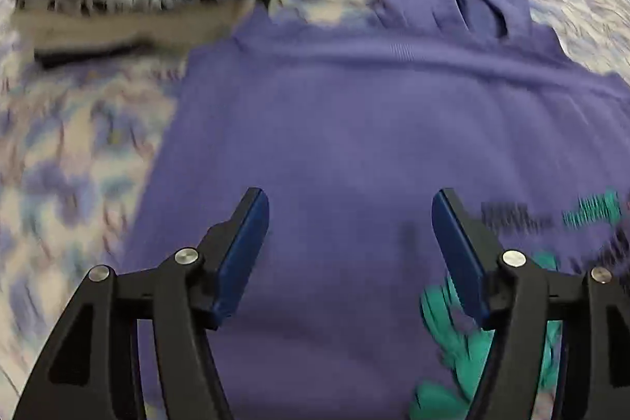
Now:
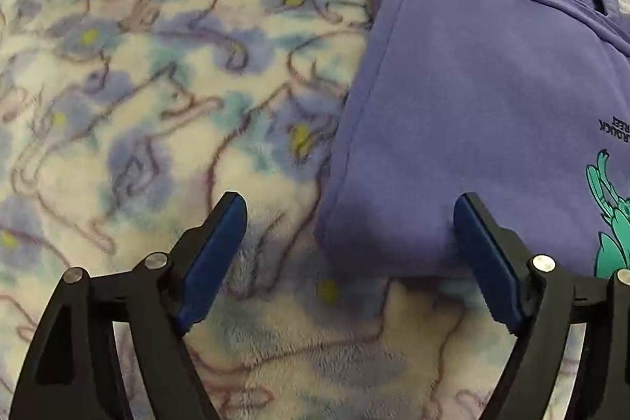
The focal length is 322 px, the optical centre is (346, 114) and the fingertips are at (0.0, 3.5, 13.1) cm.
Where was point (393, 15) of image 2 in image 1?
[183, 141]
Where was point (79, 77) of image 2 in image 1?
out of view
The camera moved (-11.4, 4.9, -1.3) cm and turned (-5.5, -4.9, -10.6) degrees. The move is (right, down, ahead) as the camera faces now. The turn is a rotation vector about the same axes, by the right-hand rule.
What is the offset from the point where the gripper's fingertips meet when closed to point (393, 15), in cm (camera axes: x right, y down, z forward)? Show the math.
In image 1: (183, 141)
Lens distortion: too large to triangulate
Depth by eye ≈ 18.7 cm
Right of the camera ≈ 2.8 cm
Down from the camera ≈ -6.0 cm
From the fingertips = (right, down, depth) - fingertips = (2.8, -6.0, 18.7) - (0.0, 3.5, 13.1) = (2.8, -9.5, 5.6) cm
Between the fingers? no
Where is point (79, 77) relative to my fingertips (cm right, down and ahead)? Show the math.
In image 1: out of view, so can't triangulate
Depth by eye ≈ 15.0 cm
Right of the camera ≈ -16.9 cm
Down from the camera ≈ -2.3 cm
From the fingertips = (right, down, depth) - fingertips = (-16.9, -2.3, 15.0) - (0.0, 3.5, 13.1) = (-16.9, -5.8, 1.9) cm
Between the fingers? no
